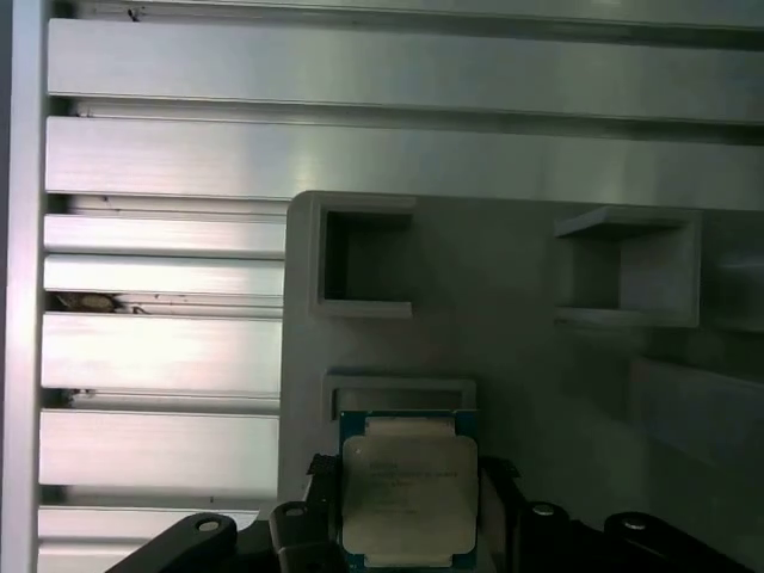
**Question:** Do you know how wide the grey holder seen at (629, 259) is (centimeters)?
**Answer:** Maybe 4.9 centimeters.

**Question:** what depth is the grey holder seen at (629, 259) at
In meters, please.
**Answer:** Its depth is about 0.182 meters.

